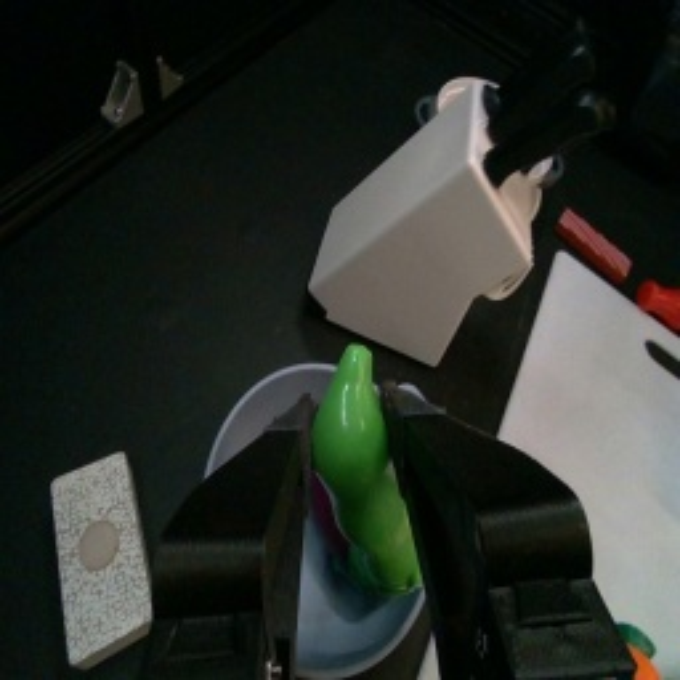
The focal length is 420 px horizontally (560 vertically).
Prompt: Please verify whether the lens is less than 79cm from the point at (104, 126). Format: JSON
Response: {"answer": true}

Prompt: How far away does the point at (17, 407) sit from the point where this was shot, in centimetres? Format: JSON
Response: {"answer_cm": 31.6}

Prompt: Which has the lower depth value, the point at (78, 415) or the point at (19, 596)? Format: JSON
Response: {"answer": "point at (19, 596)"}

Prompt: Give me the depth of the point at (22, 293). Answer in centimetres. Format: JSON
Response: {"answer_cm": 35.6}

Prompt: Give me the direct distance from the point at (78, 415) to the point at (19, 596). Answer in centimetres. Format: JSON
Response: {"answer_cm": 9.7}

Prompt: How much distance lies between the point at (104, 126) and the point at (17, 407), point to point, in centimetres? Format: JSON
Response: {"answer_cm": 24.2}

